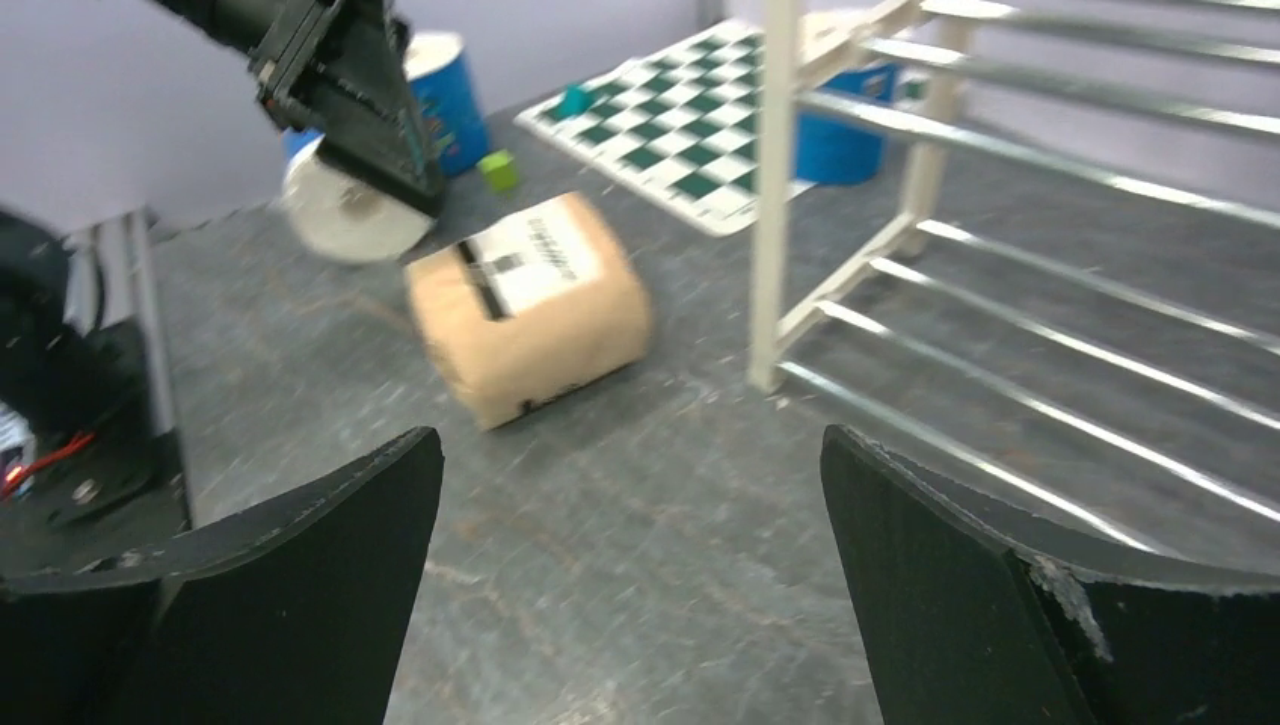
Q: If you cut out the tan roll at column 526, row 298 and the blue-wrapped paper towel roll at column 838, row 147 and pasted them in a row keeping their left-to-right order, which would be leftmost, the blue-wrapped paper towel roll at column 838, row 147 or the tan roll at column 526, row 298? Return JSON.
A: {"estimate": "the tan roll"}
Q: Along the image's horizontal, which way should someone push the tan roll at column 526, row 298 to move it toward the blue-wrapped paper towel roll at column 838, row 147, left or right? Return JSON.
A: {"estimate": "right"}
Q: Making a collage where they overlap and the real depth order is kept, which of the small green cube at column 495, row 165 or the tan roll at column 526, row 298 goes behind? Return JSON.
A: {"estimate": "the small green cube"}
